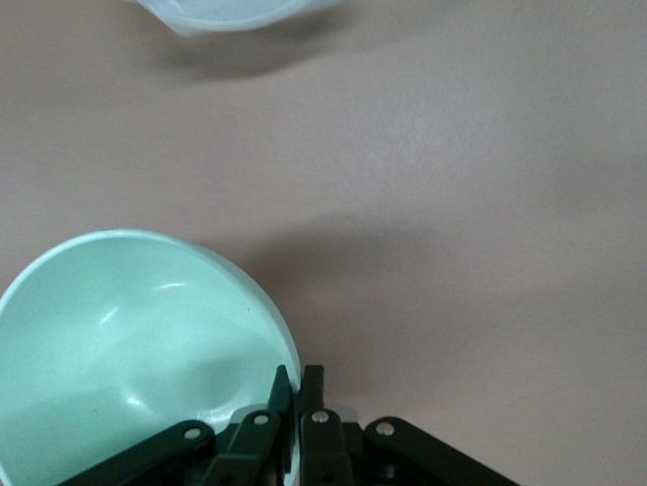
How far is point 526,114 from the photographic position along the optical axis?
22.1cm

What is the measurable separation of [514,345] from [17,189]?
0.322 m

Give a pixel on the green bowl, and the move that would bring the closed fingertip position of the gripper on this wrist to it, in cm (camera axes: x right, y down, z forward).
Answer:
(121, 334), offset (-8.7, -1.7, 2.2)

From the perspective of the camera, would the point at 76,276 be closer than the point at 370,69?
Yes

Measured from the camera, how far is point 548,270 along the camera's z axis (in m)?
0.231

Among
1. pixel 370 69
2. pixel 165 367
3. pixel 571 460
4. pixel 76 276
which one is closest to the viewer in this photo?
pixel 76 276

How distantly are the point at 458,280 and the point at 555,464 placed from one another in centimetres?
13.4

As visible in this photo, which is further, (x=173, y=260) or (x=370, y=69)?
(x=370, y=69)

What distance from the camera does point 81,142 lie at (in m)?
0.237

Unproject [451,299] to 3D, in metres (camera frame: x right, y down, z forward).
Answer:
(0.076, 0.033, 0.236)

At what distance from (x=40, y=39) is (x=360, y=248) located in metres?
0.227

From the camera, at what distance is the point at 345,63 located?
22.3 cm

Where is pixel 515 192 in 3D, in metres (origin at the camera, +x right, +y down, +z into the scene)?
(0.110, -0.030, 0.227)

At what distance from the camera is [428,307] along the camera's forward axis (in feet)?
0.778

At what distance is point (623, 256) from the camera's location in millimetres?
227

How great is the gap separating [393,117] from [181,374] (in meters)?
0.180

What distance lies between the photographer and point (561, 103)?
0.720ft

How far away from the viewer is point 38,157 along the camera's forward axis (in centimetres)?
23.9
